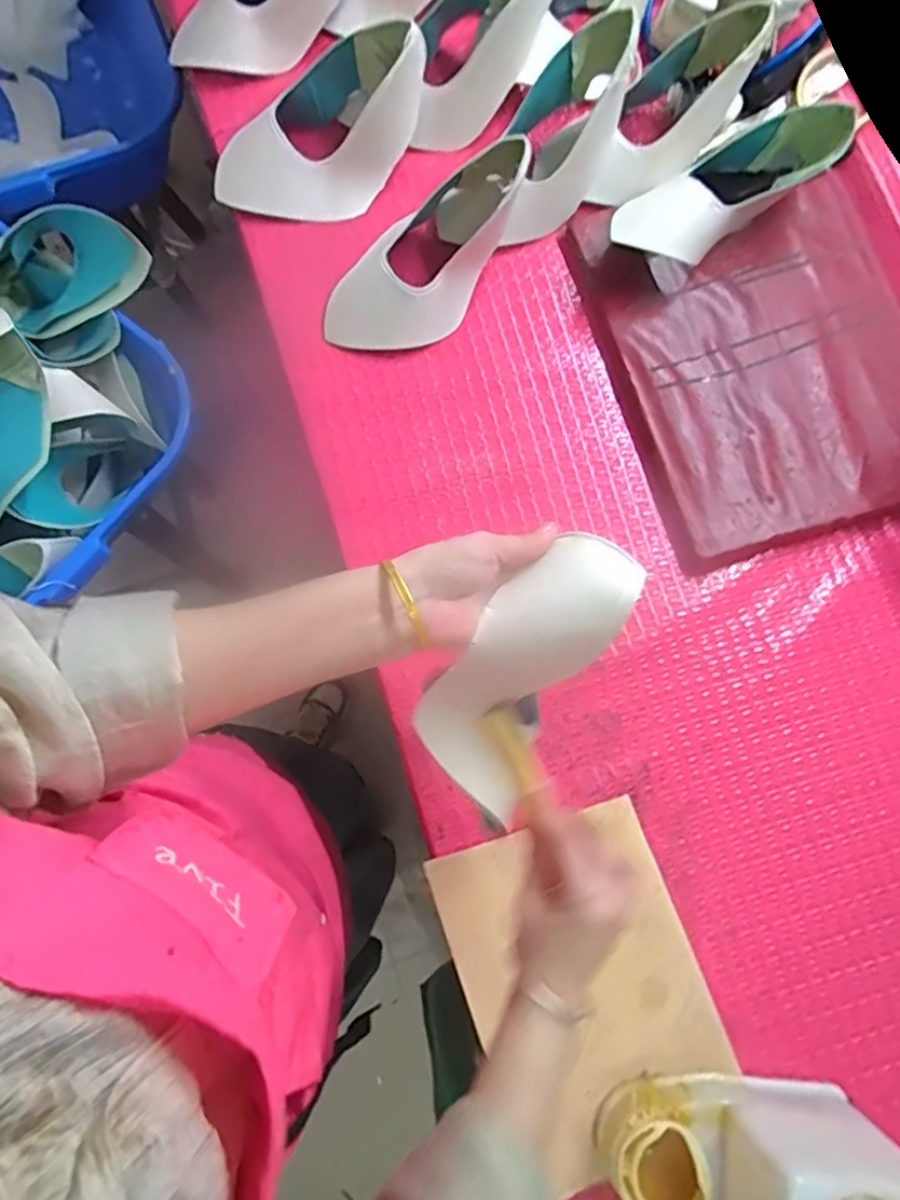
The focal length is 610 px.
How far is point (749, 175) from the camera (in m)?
0.57
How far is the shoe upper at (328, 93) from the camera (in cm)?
62.3
